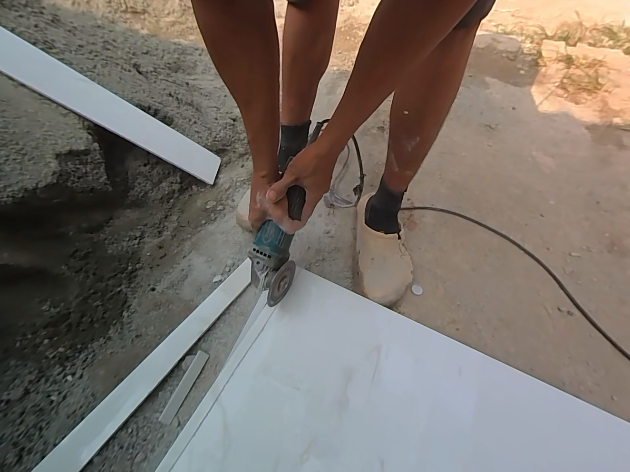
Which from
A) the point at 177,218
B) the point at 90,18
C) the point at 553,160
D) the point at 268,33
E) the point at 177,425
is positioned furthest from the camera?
the point at 90,18

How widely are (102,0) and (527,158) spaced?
1879mm

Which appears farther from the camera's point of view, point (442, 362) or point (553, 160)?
point (553, 160)

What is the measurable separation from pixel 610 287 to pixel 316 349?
641 millimetres

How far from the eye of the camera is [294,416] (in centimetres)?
44.6

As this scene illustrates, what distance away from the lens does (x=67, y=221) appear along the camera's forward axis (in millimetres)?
622

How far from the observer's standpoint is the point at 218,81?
1094mm

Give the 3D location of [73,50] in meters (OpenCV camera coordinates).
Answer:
(-0.609, -0.468, 0.724)

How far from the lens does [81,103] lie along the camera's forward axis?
26.02 inches

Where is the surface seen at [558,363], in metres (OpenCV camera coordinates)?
(0.457, 0.239, 0.541)

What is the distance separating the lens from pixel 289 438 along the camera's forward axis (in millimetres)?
431

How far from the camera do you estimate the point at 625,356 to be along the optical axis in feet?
1.753

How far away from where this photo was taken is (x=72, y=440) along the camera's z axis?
48.2cm

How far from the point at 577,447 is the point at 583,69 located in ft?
4.007

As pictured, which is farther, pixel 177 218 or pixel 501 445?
pixel 177 218

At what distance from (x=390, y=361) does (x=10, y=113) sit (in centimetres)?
85.4

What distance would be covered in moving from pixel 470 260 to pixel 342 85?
0.803 meters

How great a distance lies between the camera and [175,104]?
0.885 metres

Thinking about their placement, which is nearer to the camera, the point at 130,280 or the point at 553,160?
the point at 130,280

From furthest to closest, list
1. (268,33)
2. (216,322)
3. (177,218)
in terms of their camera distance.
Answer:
(177,218) > (216,322) > (268,33)

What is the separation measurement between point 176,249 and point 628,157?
4.098ft

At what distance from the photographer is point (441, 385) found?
0.460 metres

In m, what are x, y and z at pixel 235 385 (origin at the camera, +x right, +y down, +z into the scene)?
(-0.131, 0.245, 0.472)
